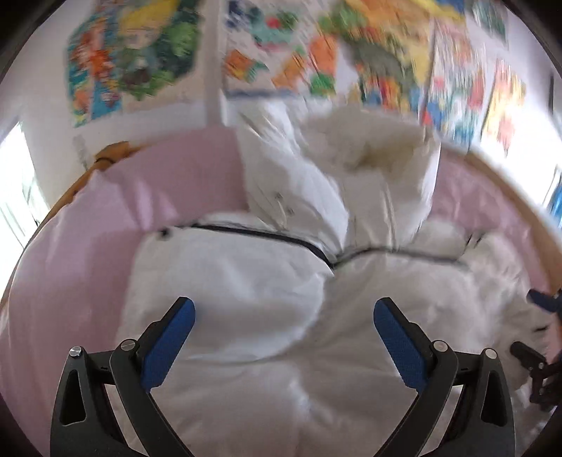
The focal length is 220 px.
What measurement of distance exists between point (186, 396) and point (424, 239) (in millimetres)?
290

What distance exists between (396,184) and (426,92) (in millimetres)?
468

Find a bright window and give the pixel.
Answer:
(14, 197)

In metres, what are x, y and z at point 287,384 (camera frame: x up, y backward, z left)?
(-0.098, -0.118, -0.003)

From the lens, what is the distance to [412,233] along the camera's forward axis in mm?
233

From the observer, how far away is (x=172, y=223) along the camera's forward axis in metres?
0.252

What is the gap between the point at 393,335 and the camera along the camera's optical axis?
0.269ft

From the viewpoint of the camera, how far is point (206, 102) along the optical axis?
0.426 meters

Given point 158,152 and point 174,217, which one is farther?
point 158,152

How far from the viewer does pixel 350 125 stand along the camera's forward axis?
29.6 centimetres

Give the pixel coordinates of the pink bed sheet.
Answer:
(70, 266)

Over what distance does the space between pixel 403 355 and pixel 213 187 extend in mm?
293

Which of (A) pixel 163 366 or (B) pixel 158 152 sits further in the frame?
(B) pixel 158 152

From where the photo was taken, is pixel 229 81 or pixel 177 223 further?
pixel 229 81

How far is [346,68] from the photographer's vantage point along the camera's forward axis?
38.3 centimetres

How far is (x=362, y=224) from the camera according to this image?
22.2 centimetres

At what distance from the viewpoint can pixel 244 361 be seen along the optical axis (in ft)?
0.417

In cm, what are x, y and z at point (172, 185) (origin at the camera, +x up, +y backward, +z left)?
(7.5, -28.2, 16.3)

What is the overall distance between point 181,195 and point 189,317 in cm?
21.8
